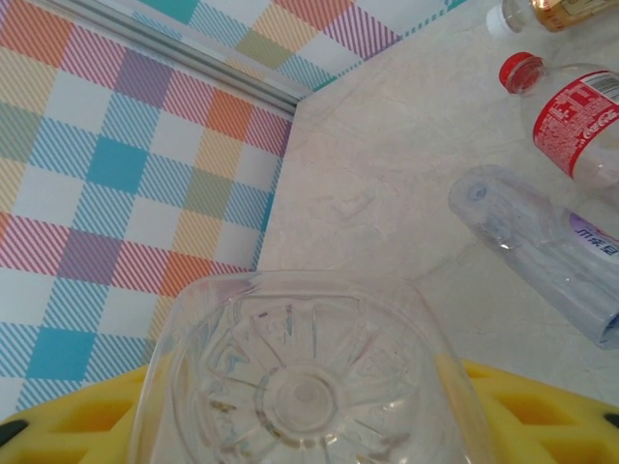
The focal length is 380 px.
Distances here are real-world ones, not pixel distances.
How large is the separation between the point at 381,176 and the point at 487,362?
0.863ft

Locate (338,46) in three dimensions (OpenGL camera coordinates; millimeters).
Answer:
(54, 307, -622)

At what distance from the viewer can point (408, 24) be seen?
0.53m

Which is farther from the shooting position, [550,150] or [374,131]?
[374,131]

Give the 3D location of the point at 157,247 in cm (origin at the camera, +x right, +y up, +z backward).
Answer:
(-28.5, -2.8, -73.0)

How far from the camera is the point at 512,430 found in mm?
58

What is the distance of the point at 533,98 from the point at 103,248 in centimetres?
68.1

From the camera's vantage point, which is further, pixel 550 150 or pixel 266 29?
pixel 266 29

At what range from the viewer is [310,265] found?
58.7 centimetres

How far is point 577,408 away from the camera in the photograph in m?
0.06

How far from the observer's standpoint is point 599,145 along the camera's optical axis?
224 mm

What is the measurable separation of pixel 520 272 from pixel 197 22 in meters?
0.64

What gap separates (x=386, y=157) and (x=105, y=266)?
1.733 ft

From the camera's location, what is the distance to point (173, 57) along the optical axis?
2.390 ft

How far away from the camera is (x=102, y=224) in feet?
2.24

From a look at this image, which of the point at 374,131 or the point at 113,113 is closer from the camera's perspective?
the point at 374,131

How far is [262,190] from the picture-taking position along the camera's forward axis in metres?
0.84
